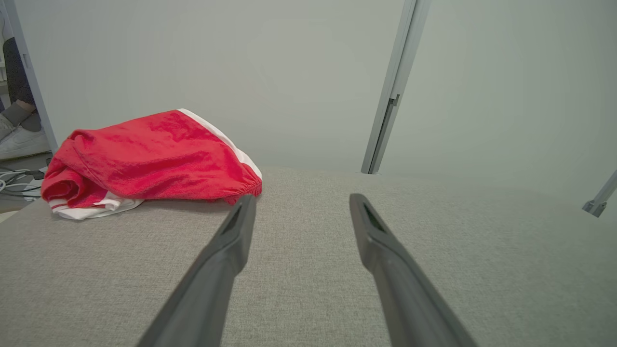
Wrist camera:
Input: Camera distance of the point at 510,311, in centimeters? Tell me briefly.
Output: The camera is separated from the point at 510,311 by 23.0 cm.
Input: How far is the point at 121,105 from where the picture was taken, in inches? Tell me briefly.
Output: Along the camera's viewing axis, the point at 121,105 is 25.2 in out.
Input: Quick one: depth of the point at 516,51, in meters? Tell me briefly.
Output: In this image, the depth of the point at 516,51 is roughly 0.664 m.
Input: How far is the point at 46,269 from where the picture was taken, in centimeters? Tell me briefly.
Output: The camera is separated from the point at 46,269 by 21.0 cm.
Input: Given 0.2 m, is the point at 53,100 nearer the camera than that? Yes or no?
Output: No.
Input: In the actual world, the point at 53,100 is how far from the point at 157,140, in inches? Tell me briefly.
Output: The straight-line distance between the point at 53,100 and the point at 157,140 is 22.4 in.
